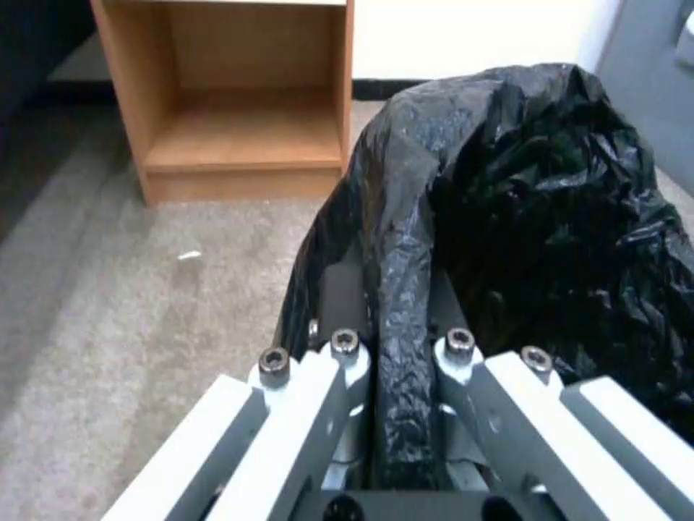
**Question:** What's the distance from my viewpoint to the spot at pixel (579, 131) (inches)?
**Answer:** 7.2 inches

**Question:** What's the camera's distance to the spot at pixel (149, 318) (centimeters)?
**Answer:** 52.2 centimeters

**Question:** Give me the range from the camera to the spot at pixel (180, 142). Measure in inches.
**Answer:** 27.7 inches

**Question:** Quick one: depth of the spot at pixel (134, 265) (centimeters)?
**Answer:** 58.5 centimeters

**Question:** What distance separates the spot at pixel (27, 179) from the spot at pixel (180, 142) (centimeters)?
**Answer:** 32.1 centimeters

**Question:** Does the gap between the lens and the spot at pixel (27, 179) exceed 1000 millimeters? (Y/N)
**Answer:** N

